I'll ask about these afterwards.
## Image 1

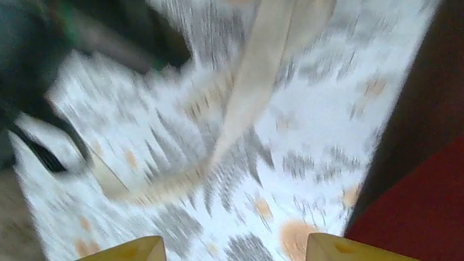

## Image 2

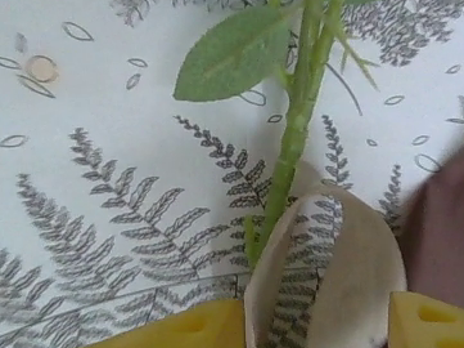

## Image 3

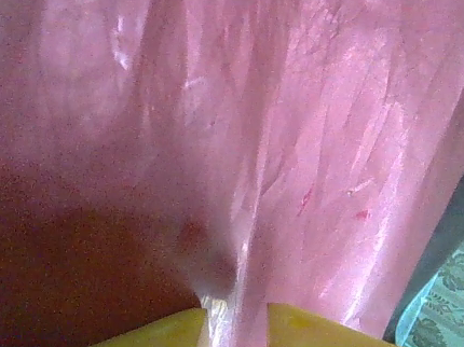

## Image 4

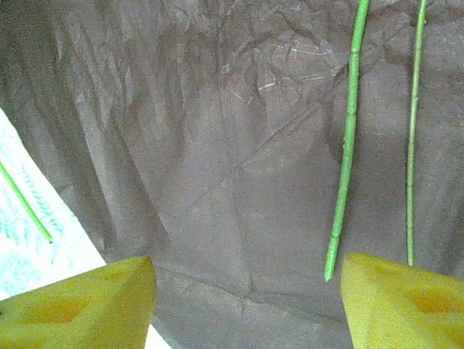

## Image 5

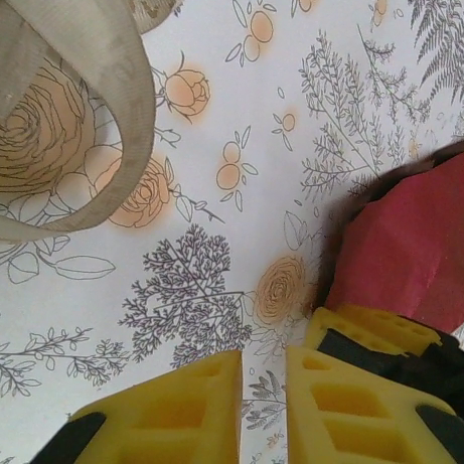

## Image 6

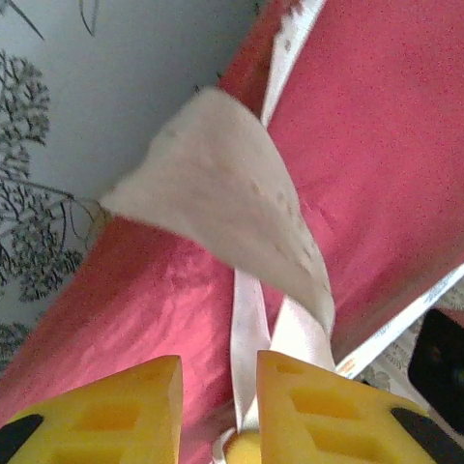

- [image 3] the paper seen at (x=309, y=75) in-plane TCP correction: 0.7 in to the right, then 1.9 in up
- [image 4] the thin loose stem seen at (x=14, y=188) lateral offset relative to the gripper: 8.4 in to the left
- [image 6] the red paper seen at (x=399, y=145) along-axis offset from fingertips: 2.8 in
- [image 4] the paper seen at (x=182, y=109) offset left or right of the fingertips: 1.7 in to the left
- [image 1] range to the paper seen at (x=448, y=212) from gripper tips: 5.5 in
